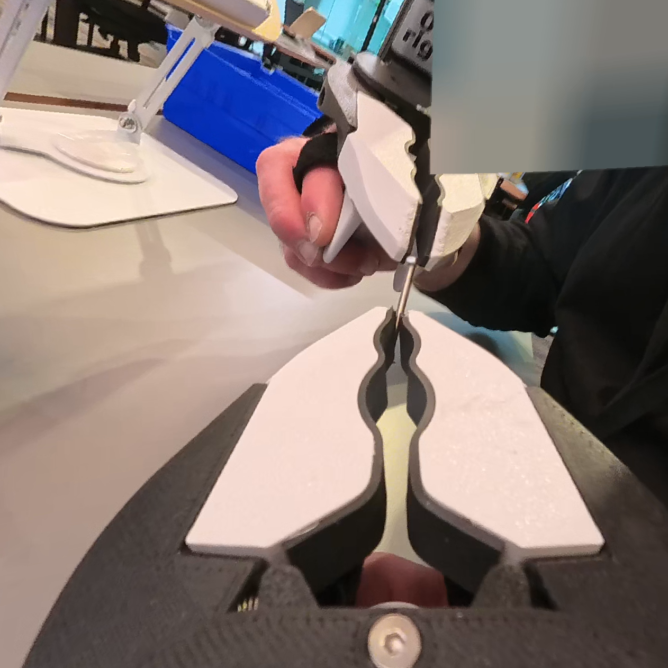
Input: Which has the lower depth value, the surface at <172, 219> or the surface at <88, 96>?
Output: The surface at <172, 219>.
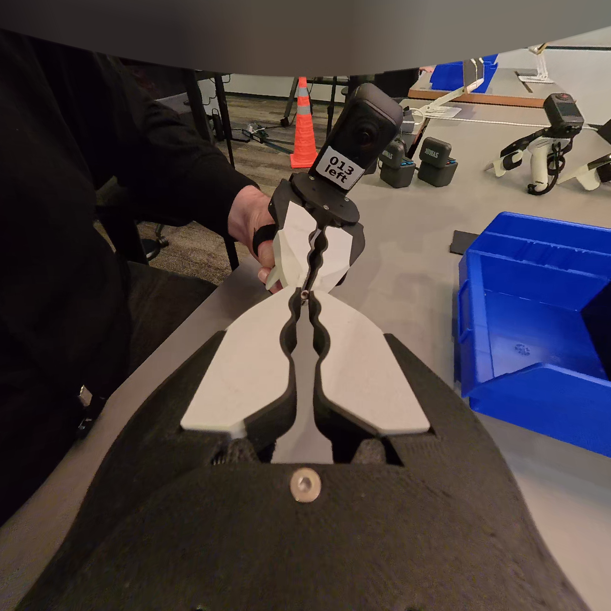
Input: Which has the lower depth value, the surface at <269, 151> or the surface at <50, 331>?
Output: The surface at <50, 331>.
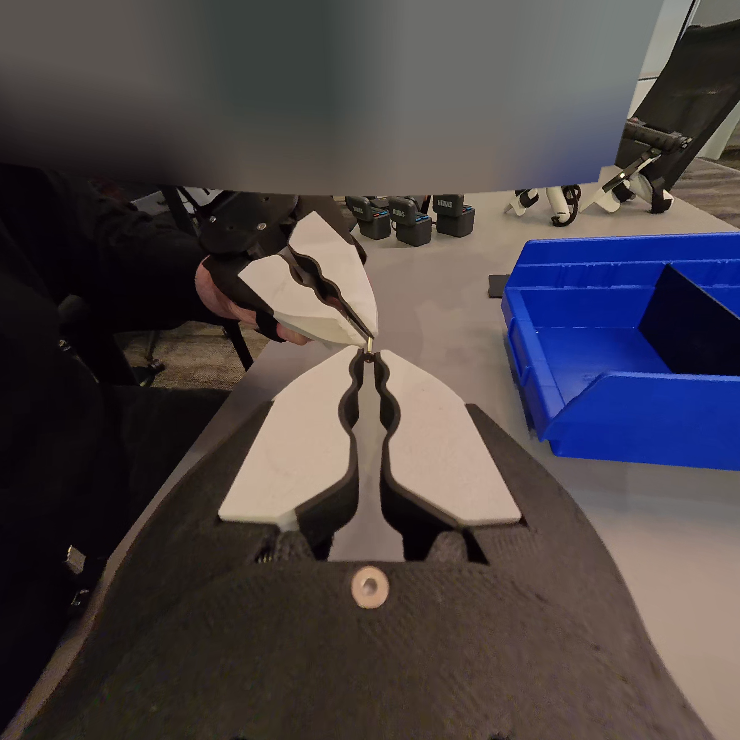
Input: Which has the lower depth value, the surface at <733, 434> or the surface at <734, 206>?
Output: The surface at <733, 434>.
